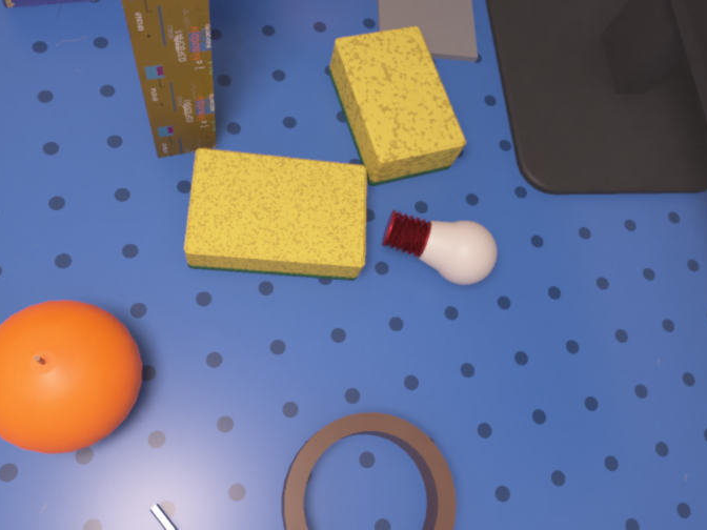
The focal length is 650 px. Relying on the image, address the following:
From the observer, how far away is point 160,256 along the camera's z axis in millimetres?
408

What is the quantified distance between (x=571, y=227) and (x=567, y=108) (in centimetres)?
9.4

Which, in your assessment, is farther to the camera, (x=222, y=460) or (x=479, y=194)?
(x=479, y=194)

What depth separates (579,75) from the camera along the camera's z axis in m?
0.502

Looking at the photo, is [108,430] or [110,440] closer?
[108,430]

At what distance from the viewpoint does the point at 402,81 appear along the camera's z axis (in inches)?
17.22

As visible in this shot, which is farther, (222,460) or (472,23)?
(472,23)

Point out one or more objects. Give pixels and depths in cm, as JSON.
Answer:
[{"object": "sponge", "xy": [395, 105], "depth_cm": 43.0}, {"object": "bulb", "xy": [444, 246], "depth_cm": 40.5}]

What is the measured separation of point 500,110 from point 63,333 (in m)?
0.340

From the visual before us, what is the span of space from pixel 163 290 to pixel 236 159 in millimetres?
93

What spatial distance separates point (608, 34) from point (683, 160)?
0.116 m

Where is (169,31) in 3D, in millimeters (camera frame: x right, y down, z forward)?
(-90, -114, 319)

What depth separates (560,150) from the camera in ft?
1.558

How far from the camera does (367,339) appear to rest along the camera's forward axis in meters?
0.413

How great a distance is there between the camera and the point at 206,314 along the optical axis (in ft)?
1.315

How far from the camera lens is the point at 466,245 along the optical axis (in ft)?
1.317

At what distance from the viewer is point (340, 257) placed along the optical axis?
1.297 feet

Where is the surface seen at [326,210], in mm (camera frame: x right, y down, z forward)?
(-17, -34, 404)
